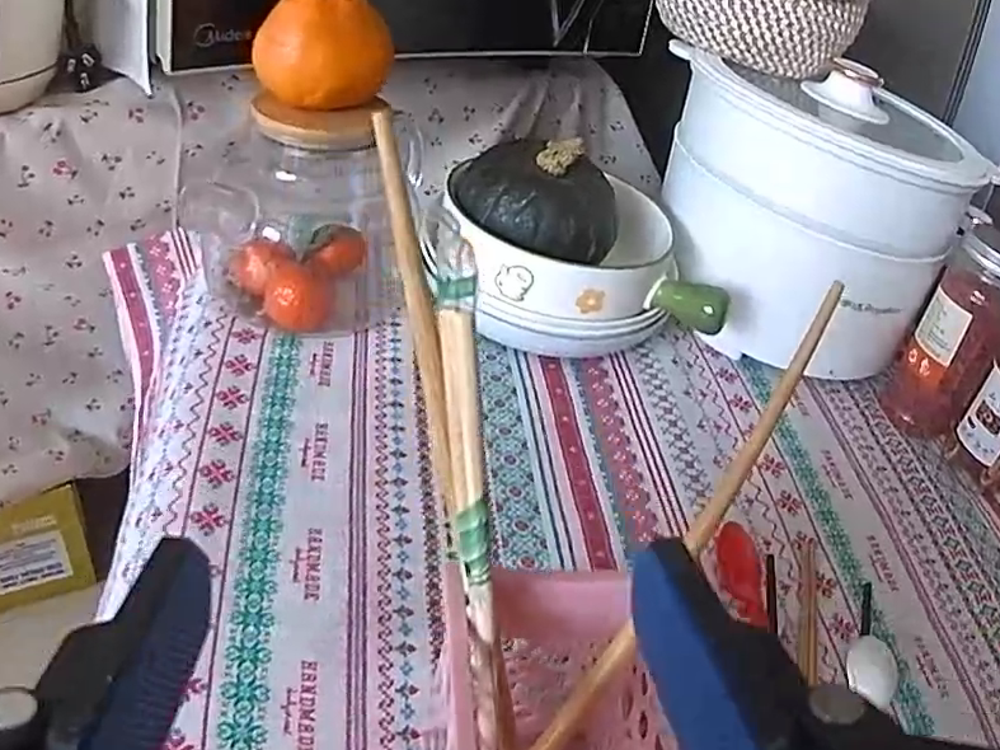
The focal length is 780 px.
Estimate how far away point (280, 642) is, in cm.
29.3
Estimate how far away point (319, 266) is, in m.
0.47
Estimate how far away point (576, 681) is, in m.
0.23
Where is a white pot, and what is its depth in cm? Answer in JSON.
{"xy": [773, 263], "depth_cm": 45.0}
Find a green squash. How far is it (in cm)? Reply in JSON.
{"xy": [540, 195], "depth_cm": 43.6}
